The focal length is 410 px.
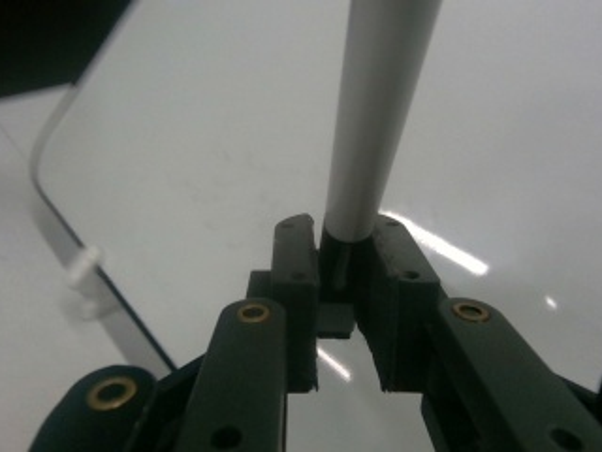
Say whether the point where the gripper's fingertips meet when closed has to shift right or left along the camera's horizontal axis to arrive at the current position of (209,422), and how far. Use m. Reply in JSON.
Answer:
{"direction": "left", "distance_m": 0.020}

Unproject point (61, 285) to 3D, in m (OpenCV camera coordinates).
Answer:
(-0.130, 0.032, 0.221)

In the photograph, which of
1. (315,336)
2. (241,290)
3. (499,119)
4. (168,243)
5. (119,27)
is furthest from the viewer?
(119,27)

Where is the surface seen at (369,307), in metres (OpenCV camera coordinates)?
(0.015, 0.018, 0.091)

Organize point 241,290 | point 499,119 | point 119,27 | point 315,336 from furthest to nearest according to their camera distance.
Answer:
point 119,27 > point 241,290 > point 499,119 > point 315,336

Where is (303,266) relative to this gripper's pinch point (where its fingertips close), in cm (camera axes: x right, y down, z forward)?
(-0.8, 0.2, -2.9)

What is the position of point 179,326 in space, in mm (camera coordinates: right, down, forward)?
(-46, 38, 155)

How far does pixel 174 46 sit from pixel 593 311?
0.218m

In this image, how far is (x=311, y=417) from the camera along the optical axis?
124 mm

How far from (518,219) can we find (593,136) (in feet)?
0.097

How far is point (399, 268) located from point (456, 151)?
2.51 inches

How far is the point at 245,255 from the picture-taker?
0.151 metres

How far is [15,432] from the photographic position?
16.1cm

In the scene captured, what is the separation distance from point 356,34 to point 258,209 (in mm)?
102

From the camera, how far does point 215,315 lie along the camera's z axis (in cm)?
14.8

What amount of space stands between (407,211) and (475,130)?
32 millimetres

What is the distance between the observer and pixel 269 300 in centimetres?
7.6

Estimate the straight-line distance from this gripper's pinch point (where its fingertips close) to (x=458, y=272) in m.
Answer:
0.036

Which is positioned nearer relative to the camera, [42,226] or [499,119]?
[499,119]

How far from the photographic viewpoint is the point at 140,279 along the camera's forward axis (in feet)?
0.569

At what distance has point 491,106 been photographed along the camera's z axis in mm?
126

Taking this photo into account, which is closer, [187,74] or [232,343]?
[232,343]

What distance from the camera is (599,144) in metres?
0.109

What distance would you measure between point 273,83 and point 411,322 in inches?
5.09

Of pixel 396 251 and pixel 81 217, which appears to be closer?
pixel 396 251

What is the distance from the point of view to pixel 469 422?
0.064 meters

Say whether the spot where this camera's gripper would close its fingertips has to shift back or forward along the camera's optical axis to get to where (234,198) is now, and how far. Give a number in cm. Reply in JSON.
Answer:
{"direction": "forward", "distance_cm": 5.1}
